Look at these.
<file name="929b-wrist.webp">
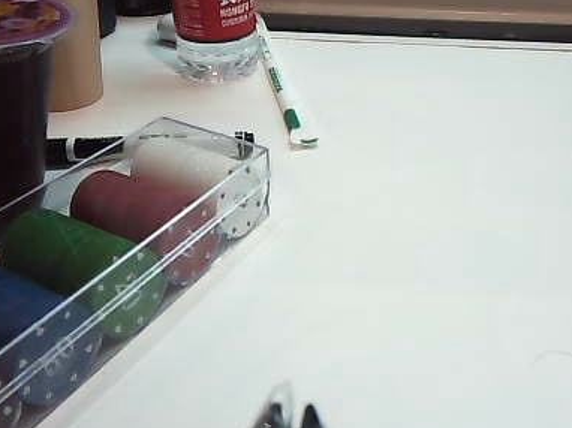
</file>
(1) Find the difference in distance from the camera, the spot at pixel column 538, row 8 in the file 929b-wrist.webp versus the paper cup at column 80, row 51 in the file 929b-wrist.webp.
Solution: 17.1 cm
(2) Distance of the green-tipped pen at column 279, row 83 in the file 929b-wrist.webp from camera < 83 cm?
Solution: Yep
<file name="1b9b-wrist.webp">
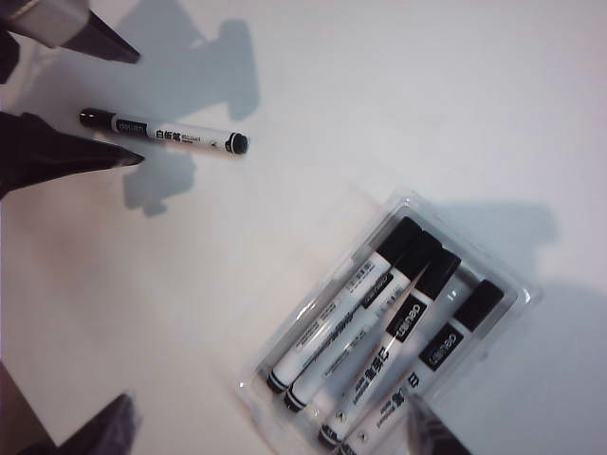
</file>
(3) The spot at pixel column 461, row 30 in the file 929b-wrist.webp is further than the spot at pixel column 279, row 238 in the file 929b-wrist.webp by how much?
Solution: 24.7 cm
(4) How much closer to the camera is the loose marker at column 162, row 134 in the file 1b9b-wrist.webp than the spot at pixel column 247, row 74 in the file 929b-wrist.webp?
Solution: 20.4 cm
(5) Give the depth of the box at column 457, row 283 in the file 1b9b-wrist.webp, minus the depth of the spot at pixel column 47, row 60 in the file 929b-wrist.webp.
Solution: -5.7 cm
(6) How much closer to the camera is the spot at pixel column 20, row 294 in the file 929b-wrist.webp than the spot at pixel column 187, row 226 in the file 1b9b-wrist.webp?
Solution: 4.7 cm
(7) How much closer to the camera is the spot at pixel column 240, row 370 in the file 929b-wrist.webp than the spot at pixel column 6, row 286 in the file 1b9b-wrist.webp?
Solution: 6.4 cm
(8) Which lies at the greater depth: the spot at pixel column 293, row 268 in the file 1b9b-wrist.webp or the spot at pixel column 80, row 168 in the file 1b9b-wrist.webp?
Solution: The spot at pixel column 293, row 268 in the file 1b9b-wrist.webp
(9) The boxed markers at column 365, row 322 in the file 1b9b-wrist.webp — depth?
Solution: 27.6 cm
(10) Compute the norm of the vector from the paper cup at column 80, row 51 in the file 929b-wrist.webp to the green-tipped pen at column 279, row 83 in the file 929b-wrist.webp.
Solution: 14.0 cm
